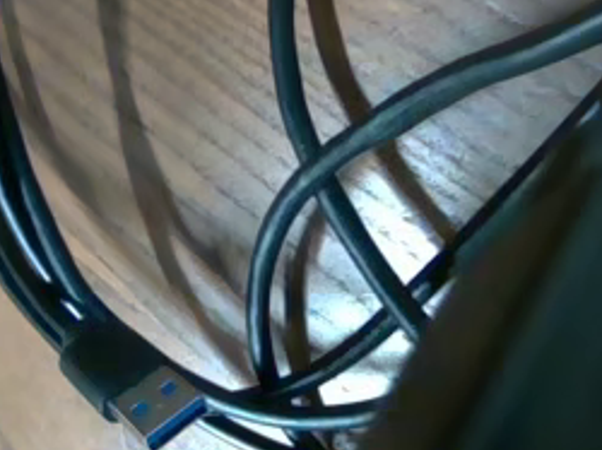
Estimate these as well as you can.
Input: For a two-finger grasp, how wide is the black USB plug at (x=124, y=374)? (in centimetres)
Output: 1.4 cm.
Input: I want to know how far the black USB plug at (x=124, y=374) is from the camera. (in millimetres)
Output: 138 mm.
